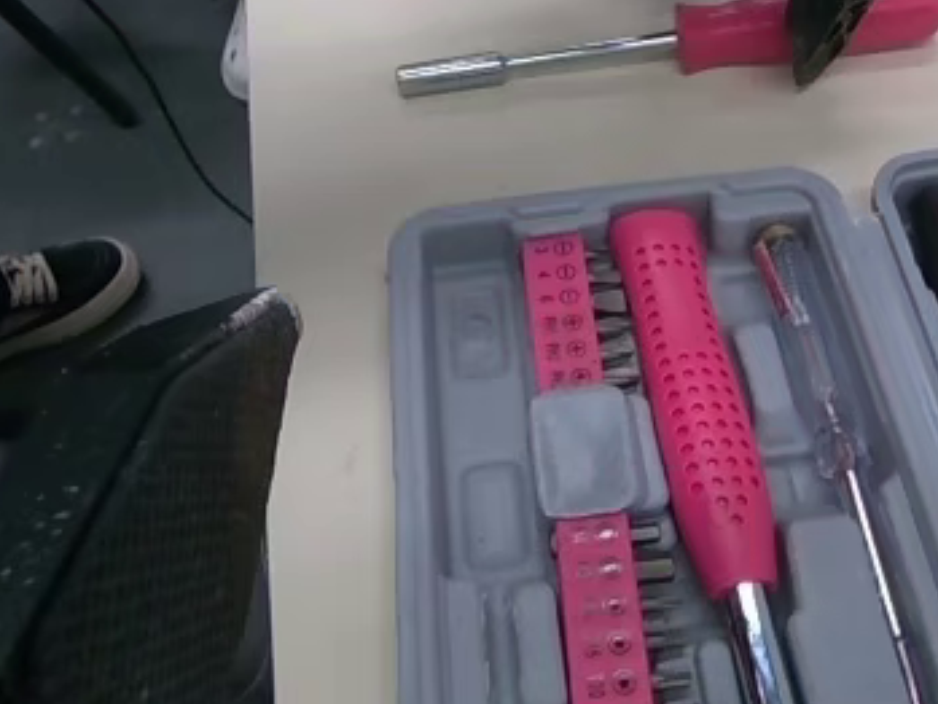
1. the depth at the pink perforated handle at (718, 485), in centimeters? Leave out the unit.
22.7
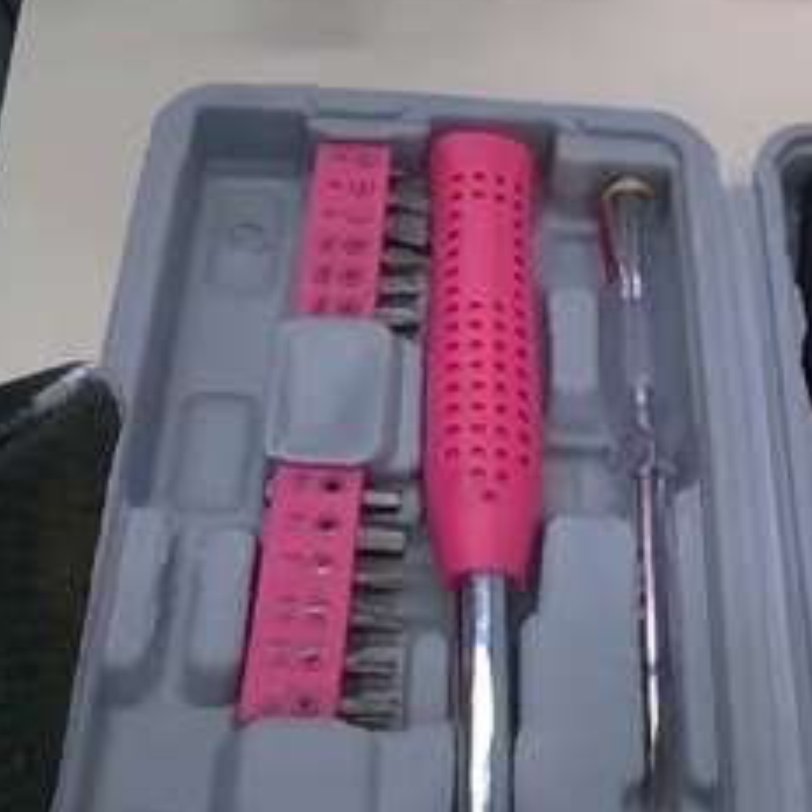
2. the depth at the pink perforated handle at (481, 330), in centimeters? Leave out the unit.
26.0
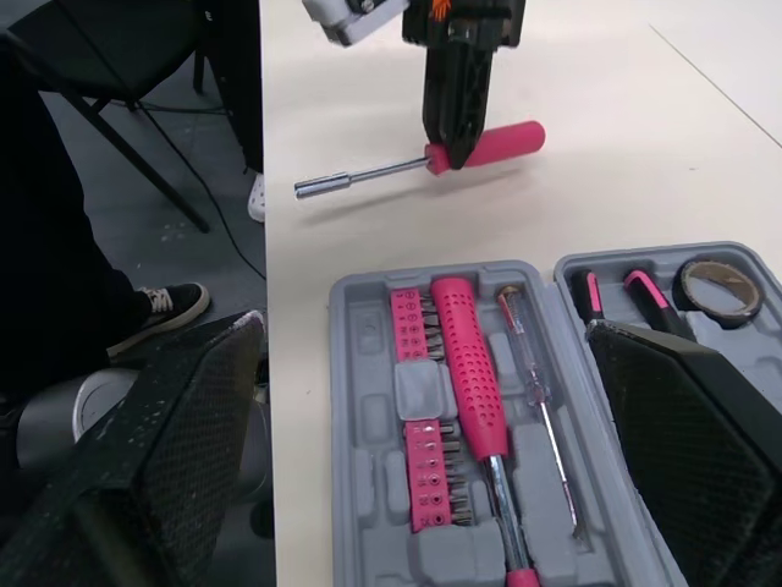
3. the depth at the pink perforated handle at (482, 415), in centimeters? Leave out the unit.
21.9
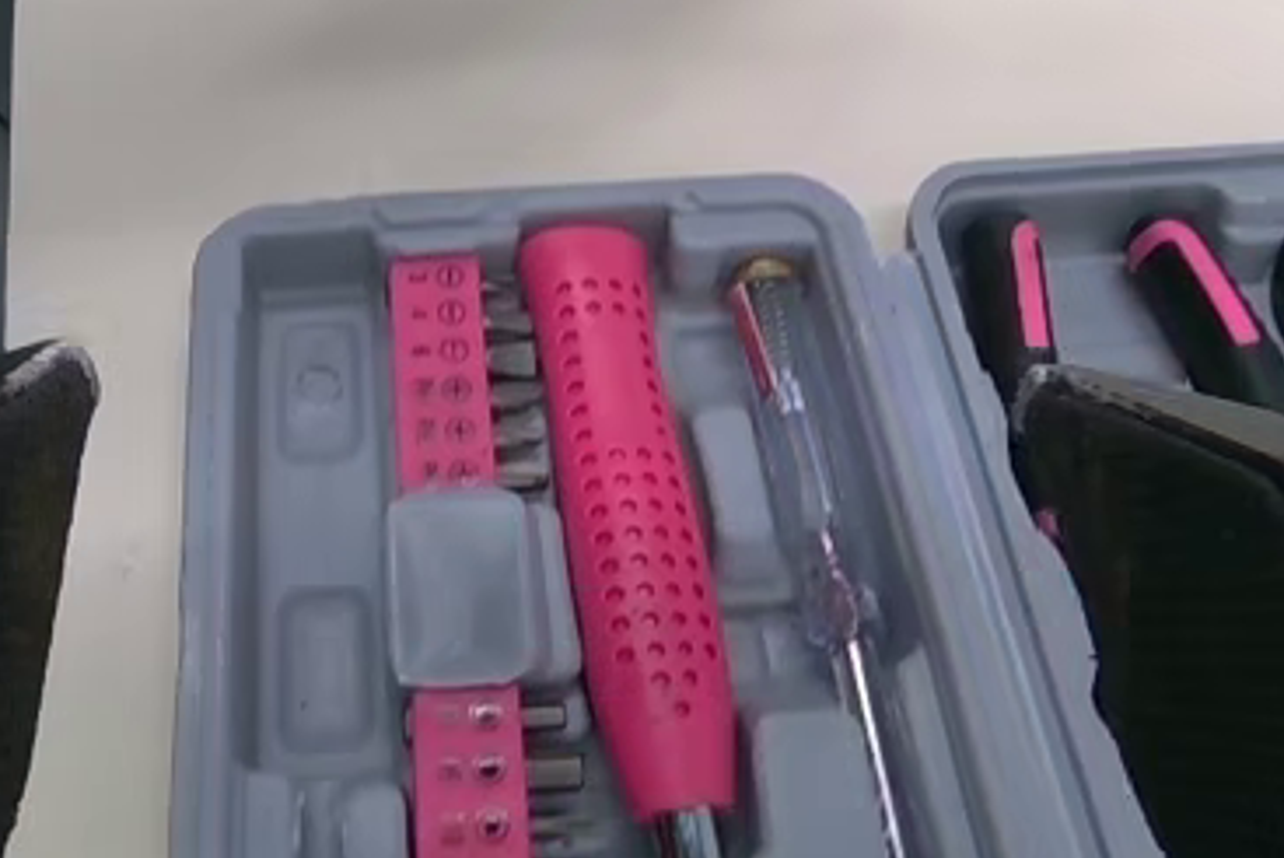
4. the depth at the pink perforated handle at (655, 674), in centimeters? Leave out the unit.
19.7
